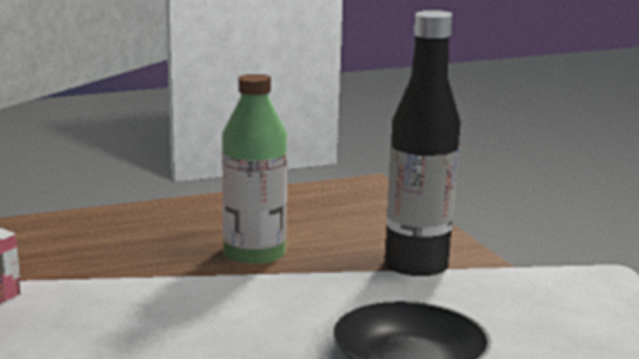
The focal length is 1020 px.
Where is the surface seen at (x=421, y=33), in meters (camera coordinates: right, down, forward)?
(0.085, -0.122, 0.889)

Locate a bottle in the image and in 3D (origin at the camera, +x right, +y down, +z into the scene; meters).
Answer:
(255,176), at (-0.059, -0.003, 0.934)

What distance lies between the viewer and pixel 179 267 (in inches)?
37.43

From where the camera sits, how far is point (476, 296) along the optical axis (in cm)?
90.6

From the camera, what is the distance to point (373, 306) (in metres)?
0.830

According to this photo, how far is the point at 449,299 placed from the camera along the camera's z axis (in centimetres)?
89.8

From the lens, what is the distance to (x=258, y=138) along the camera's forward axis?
925 mm

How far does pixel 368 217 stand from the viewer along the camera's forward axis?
1.085 m

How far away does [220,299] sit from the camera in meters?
0.884

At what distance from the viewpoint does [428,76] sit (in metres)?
0.896
